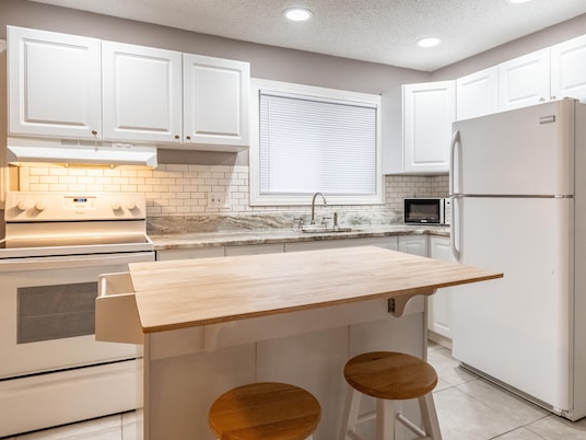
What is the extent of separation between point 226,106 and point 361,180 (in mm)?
1553

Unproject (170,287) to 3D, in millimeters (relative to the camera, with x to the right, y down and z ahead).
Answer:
(-368, 201, 1217)

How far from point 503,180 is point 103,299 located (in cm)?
224

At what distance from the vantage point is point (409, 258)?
1700 millimetres

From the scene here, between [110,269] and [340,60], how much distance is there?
2.67 m

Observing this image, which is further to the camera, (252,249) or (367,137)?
(367,137)

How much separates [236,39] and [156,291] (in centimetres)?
267

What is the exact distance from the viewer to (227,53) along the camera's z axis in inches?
127

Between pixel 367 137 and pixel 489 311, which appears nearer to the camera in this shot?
pixel 489 311

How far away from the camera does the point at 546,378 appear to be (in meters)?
2.18

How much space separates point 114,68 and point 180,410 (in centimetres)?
217

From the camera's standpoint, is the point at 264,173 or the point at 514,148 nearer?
the point at 514,148

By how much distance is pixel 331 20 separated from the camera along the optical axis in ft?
9.44

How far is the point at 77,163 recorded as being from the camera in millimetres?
2524

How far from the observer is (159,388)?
1303 millimetres

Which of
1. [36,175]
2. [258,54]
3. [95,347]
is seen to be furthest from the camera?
[258,54]

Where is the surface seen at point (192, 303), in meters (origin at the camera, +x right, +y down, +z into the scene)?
(-0.25, 0.21, 1.03)

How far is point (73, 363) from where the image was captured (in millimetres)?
2205

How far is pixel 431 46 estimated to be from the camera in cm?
336

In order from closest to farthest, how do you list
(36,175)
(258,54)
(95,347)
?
(95,347), (36,175), (258,54)

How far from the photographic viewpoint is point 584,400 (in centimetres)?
213

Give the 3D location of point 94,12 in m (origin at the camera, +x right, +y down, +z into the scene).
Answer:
(-1.38, -1.44, 2.83)

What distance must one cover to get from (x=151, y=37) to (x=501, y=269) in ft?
9.61
